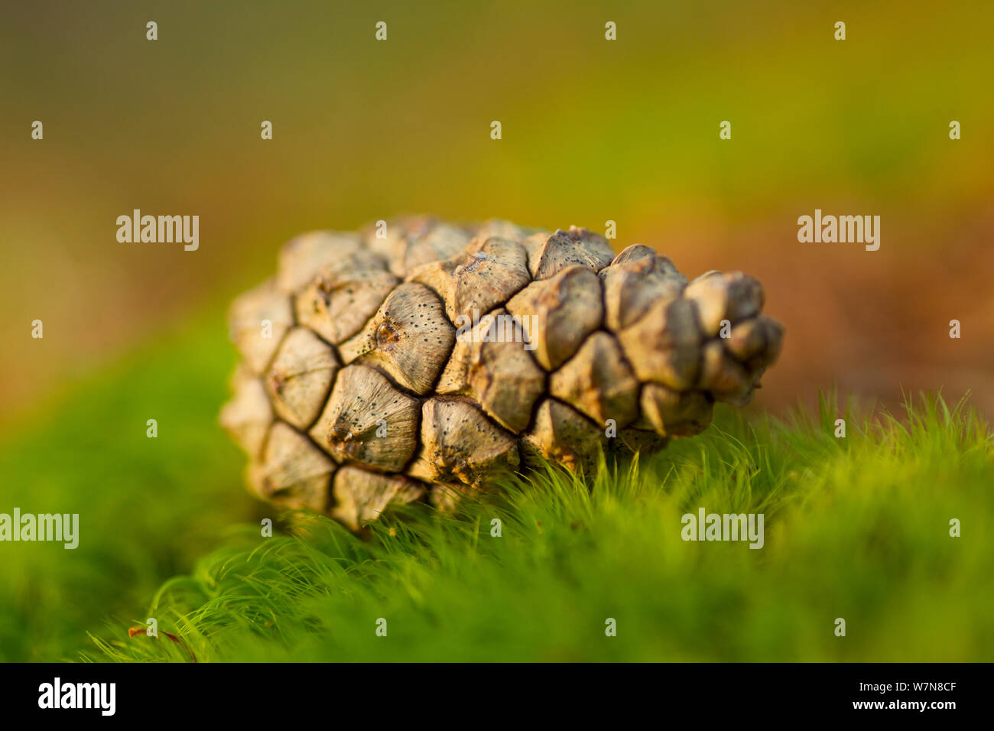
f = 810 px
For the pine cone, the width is 2 cm.
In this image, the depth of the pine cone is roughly 7 cm.
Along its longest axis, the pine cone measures 5 cm.
